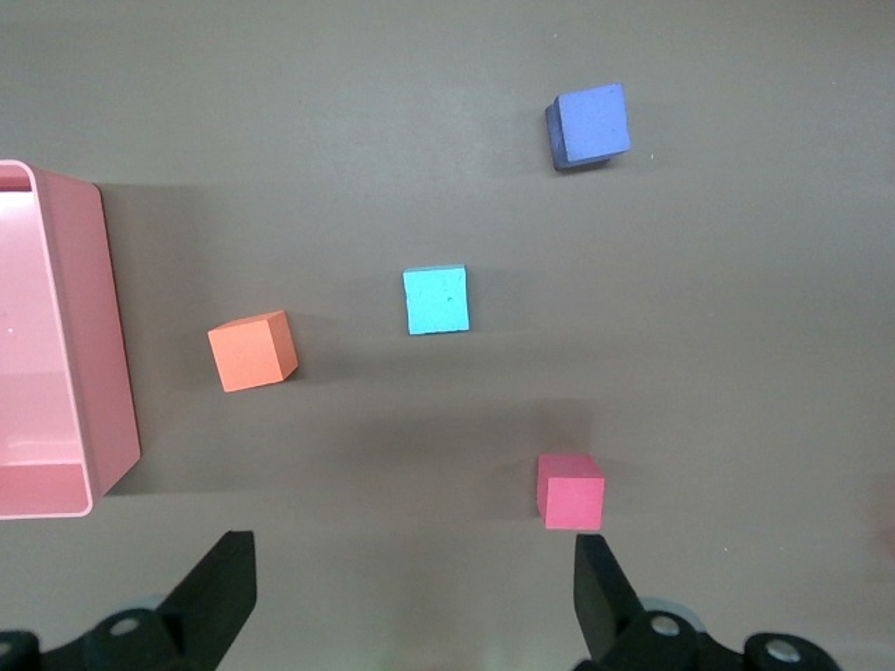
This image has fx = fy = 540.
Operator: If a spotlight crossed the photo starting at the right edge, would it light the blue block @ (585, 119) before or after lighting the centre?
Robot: Before
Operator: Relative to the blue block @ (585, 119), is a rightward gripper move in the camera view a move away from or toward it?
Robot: Toward
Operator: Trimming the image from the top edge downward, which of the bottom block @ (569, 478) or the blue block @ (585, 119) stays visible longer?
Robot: The bottom block
